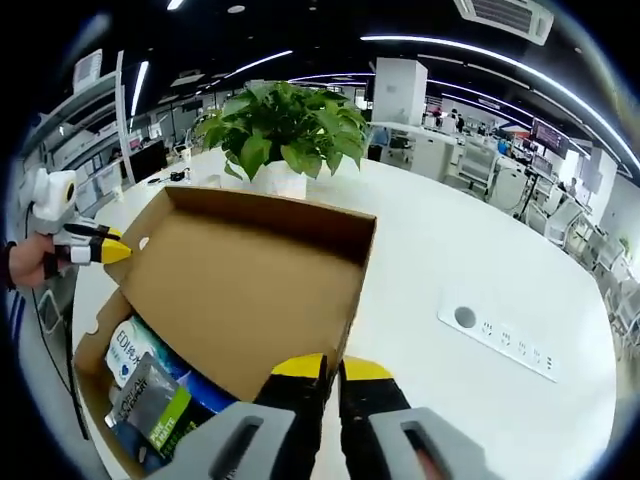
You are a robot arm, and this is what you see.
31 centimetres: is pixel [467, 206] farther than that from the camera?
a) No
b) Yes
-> b
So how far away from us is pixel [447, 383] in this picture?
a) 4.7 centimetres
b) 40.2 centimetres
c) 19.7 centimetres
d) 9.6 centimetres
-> c
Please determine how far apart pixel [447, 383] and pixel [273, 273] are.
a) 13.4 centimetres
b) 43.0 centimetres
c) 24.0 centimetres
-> c
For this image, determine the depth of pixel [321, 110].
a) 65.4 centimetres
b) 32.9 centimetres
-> b
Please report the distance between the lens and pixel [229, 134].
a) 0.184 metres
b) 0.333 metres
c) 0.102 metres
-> b
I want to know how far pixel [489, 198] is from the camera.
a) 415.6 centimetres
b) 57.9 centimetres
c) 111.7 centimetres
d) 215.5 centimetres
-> d
